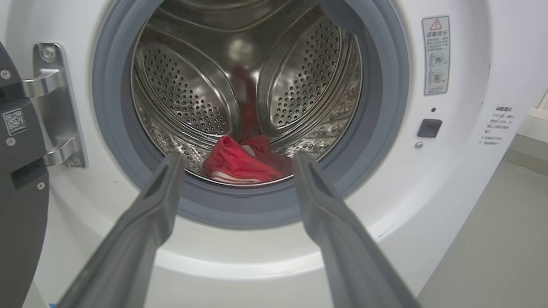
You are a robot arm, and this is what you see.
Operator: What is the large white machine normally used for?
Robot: Washing clothes and other laundry.
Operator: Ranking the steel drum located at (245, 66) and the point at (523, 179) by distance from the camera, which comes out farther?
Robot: point at (523, 179)
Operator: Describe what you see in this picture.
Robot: A gripper with two grey fingers is facing the round opening of a white front-loading washing machine. Inside the shiny perforated metal interior lies a crumpled red piece of fabric with some white on it. A label with a warning triangle is stuck to the front of the machine at the upper right.
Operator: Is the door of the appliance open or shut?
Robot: The door is open, swung out to the left.
